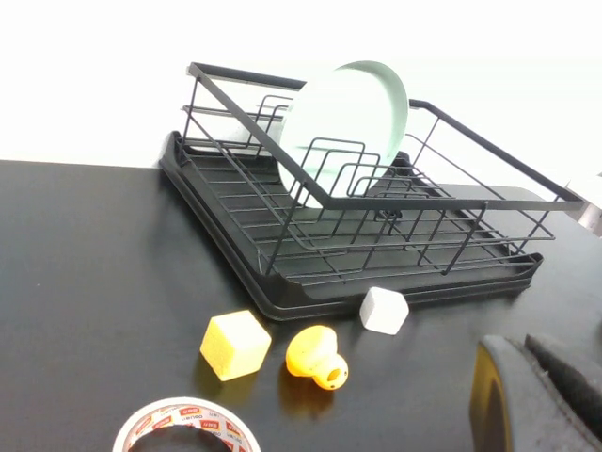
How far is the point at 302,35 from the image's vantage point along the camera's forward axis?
2.373 feet

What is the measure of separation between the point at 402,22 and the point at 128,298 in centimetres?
55.3

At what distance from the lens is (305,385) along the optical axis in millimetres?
462

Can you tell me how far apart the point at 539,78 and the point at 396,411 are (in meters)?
0.800

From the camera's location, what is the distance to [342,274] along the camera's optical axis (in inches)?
23.58

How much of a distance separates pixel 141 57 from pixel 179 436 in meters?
0.420

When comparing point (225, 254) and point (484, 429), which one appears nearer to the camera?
point (484, 429)

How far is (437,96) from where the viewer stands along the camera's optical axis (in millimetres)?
928

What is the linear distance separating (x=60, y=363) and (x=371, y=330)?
284mm

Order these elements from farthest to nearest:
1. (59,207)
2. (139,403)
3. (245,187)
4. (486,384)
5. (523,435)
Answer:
(245,187) > (59,207) > (139,403) > (486,384) > (523,435)

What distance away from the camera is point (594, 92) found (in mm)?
1170

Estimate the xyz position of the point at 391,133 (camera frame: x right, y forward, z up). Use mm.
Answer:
(130, 785, 139)

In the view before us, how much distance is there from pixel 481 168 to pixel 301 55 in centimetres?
52.4

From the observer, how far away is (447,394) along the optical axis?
511 mm

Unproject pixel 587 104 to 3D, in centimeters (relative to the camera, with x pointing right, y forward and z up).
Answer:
(59.8, 118.2, 26.8)

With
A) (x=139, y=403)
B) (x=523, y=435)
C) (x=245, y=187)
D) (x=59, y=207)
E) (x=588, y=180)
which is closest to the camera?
(x=523, y=435)

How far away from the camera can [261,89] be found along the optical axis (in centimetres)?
73.7

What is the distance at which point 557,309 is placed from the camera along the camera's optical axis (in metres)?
0.732

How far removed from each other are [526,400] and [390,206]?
17.04 inches

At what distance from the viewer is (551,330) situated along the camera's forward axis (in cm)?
67.7

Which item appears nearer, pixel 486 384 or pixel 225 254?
pixel 486 384

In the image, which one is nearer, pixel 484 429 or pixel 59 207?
pixel 484 429

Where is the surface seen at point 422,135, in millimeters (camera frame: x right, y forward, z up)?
(213, 971, 168)
